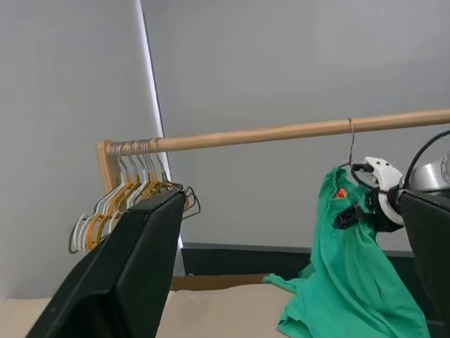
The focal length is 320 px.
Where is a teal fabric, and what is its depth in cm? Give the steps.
Pixel: (352, 300)
Opposite edges: (282, 314), (390, 263)
Span in the image = √((390 - 282)² + (314 - 263)²) = 119 px
Real span ≈ 19.5 cm
Distance from the camera = focal length × real span / span in the image = 320 × 19.5 / 119 = 52.4 cm
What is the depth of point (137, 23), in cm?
118.4
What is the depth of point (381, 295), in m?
0.472
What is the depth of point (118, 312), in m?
0.062
